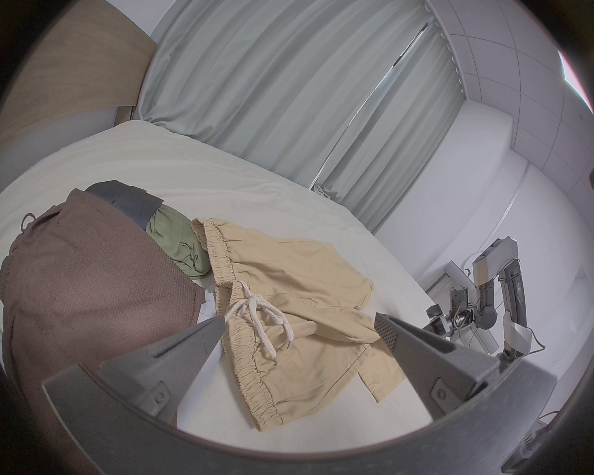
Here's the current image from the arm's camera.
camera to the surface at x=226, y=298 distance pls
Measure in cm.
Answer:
19.7 centimetres
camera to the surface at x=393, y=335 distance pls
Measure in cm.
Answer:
7.5 centimetres
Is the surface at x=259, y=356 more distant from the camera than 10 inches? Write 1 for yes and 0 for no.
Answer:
0
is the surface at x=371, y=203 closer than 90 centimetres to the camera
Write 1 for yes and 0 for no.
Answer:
0
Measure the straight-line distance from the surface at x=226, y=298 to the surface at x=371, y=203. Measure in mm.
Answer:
1938 millimetres
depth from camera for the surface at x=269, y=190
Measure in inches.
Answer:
28.6 inches
